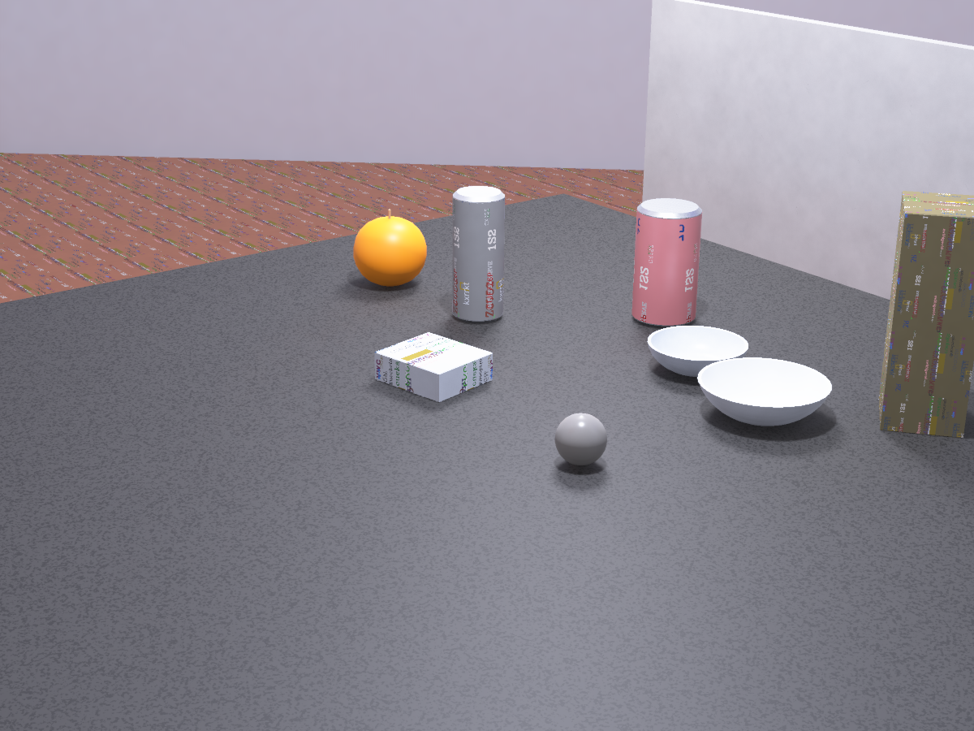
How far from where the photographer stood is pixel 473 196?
1506mm

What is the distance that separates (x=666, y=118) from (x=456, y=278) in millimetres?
656

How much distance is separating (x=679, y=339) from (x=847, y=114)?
20.46 inches

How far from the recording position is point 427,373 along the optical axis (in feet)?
4.45

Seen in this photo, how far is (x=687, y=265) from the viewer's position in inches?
59.92

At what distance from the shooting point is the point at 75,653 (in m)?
0.96

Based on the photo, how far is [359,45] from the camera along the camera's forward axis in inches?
197.42

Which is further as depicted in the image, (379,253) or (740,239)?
(740,239)

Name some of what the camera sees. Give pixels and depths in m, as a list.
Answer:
- bowl (764, 390): 1.371 m
- ball (580, 439): 1.211 m

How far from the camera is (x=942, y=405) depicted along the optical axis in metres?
1.29

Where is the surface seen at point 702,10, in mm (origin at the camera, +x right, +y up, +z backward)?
(284, 467, -1984)

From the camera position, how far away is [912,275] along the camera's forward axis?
1255mm

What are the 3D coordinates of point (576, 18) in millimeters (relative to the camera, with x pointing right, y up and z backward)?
(294, 1138, -4934)

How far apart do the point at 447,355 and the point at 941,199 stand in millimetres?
456

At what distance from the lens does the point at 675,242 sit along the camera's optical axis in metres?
1.51

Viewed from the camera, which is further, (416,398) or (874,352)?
(874,352)

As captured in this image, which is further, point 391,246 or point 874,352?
point 391,246

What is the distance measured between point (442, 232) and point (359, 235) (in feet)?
0.78
